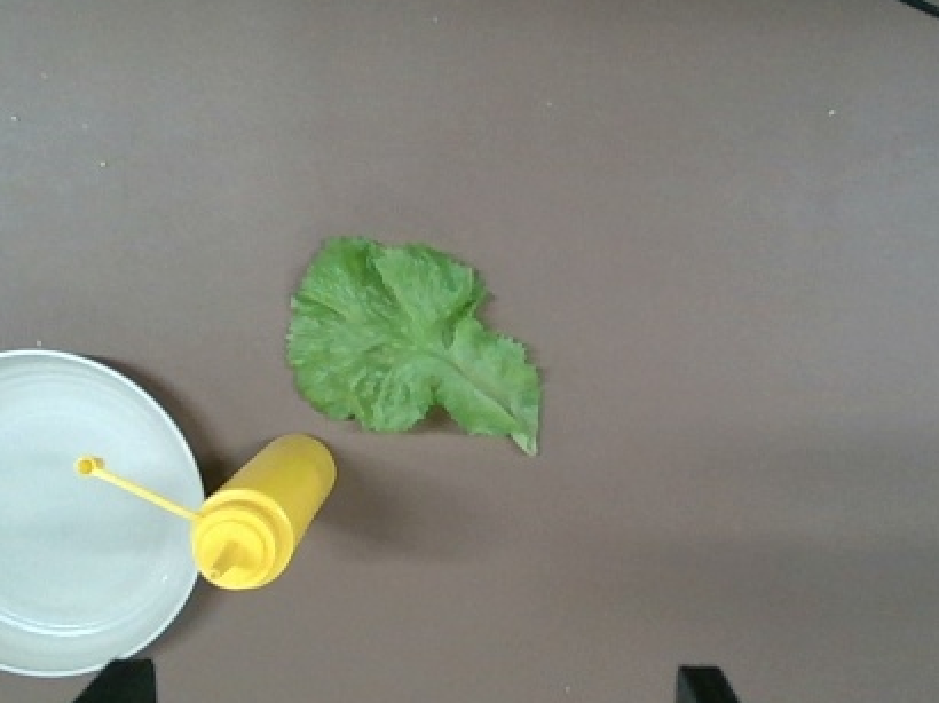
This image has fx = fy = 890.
Were the yellow squeeze bottle at (266, 516) moved across to the gripper's other side, would it appear left of the gripper in the image? no
Reading the picture as a north-up map, is the yellow squeeze bottle at (266, 516) further south than the ruffled green lettuce leaf at (406, 342)? yes
From the camera's perspective, should a hand pushing the yellow squeeze bottle at (266, 516) sideways away from the gripper start on its right or left side? right
